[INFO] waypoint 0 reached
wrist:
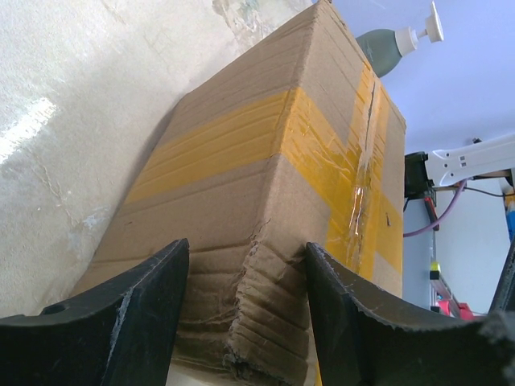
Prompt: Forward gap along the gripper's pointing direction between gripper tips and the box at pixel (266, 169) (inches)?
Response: 1.0 inches

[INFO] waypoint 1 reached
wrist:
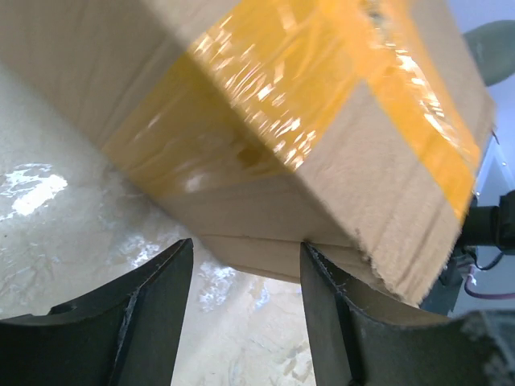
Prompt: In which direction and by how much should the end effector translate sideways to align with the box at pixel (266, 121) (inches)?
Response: 0.4 inches to the right

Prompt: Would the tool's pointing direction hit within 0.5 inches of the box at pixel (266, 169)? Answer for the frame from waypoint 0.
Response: No

